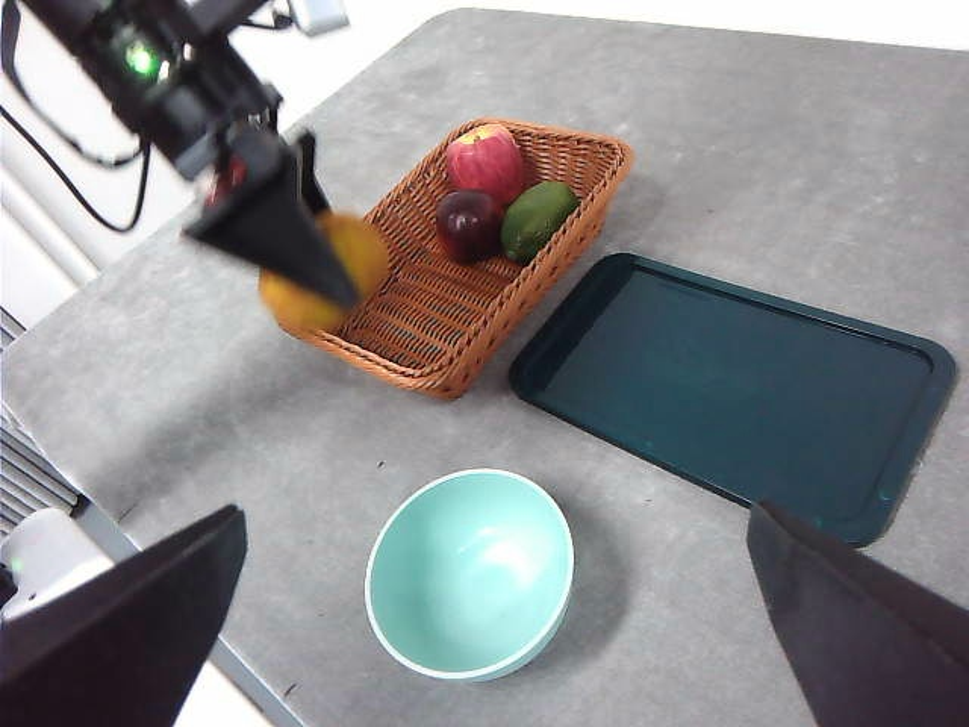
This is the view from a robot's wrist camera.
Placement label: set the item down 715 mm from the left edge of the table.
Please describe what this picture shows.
A robotic arm holds a yellow-orange object over a woven basket containing several fruit-like items, with an empty turquoise bowl and a dark tray also resting on a grey surface.
Determine whether the dark flat tray at column 732, row 391 is positioned to the right of the gripper in the frame. Write 1 for yes and 0 for no.
1
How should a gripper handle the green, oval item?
It should be grasped gently around its middle with light, even pressure to avoid bruising or slipping.
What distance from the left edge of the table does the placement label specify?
715 mm
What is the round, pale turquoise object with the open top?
It is a bowl.
Distance the end effector must still advance to draw level with the dark flat tray at column 732, row 391, in cm?
32.4 cm
